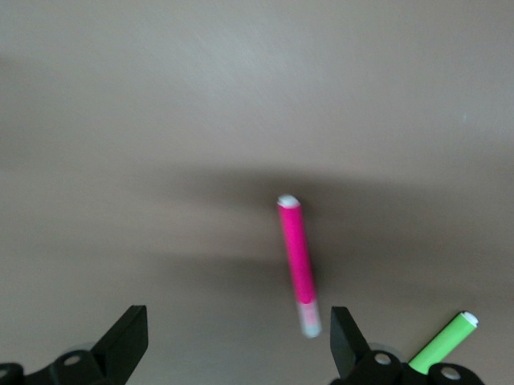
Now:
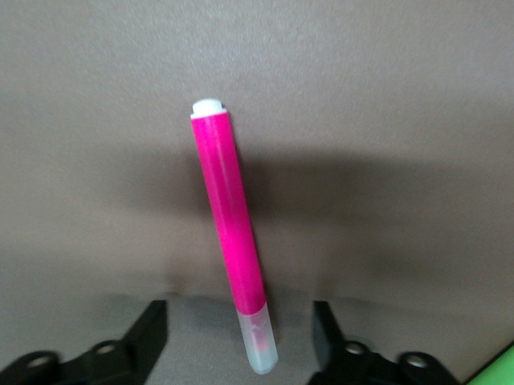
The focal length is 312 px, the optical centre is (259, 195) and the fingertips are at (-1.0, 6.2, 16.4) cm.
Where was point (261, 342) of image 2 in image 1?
[312, 320]
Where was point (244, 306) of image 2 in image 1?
[302, 299]
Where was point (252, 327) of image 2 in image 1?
[306, 311]
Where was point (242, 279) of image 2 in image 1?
[302, 287]
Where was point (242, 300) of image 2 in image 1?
[301, 296]
